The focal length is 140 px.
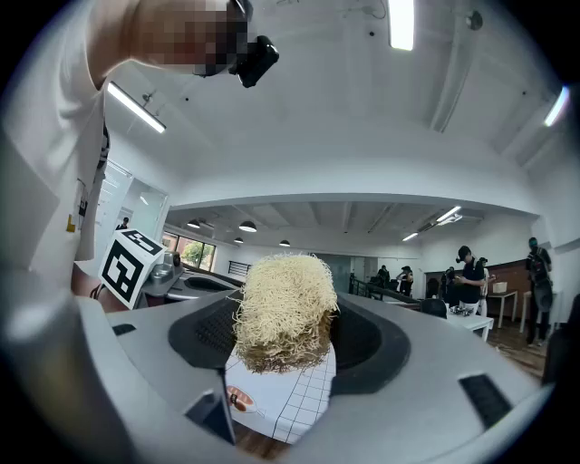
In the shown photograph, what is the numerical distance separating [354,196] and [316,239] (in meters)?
3.701

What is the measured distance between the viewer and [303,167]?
1.351 metres

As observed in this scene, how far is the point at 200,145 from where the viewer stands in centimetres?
194.7

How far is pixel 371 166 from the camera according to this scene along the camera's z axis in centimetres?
114.6

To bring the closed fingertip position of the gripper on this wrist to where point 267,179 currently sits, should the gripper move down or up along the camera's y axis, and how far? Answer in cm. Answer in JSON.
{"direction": "up", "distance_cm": 56.0}

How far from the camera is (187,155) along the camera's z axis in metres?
1.968

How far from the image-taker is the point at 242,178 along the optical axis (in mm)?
1547

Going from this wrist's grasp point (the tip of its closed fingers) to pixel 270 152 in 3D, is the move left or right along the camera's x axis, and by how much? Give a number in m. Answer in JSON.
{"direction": "left", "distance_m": 0.221}

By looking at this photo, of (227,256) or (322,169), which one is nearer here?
(322,169)

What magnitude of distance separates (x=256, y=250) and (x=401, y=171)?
5.203 m

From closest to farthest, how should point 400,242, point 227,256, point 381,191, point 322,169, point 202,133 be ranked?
1. point 381,191
2. point 322,169
3. point 202,133
4. point 400,242
5. point 227,256

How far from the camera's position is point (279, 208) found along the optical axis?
3959mm

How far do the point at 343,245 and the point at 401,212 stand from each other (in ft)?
6.818

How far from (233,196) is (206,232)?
411.8 centimetres

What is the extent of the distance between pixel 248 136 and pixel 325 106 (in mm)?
1112

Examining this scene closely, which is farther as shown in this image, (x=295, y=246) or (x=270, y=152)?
(x=295, y=246)

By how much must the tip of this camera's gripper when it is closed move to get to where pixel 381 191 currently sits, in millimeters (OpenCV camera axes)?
(827, -363, 963)

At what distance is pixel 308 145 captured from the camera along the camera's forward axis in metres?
1.391

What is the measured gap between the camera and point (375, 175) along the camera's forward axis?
1115 mm

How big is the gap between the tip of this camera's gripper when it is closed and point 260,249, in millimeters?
5407

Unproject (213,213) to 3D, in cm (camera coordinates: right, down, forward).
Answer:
(-257.8, -43.5, 427.1)

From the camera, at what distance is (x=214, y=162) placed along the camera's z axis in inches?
70.13

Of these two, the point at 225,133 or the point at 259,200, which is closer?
the point at 259,200

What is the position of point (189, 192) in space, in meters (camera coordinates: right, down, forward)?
(-1.548, -0.524, 1.816)

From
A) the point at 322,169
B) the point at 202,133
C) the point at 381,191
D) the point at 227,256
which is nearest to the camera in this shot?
the point at 381,191

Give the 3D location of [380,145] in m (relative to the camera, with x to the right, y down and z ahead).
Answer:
(0.958, -0.855, 1.162)

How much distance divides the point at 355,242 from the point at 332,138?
3800 millimetres
